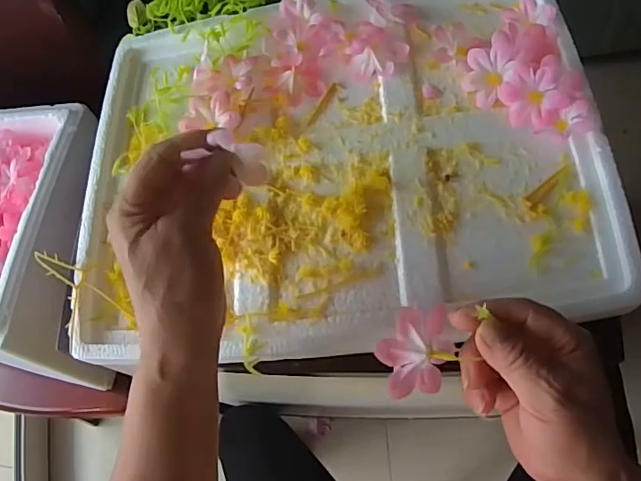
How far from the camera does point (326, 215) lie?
1.271ft

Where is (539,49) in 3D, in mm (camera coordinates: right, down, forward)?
(167, -143, 380)

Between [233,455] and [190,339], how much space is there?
40.1 centimetres

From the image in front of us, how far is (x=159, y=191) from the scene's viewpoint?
0.917ft

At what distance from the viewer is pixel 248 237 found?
390 millimetres

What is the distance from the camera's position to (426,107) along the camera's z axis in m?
0.404

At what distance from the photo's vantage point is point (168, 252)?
26.6 cm

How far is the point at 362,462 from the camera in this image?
3.374 ft

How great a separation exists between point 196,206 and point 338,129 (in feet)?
0.547

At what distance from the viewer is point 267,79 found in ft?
1.420

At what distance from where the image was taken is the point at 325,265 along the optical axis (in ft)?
1.231

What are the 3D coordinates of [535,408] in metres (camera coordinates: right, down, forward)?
(0.105, 0.085, 0.250)

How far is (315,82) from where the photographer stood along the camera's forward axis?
430mm

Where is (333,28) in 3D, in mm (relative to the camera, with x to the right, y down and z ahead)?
(10, -169, 421)
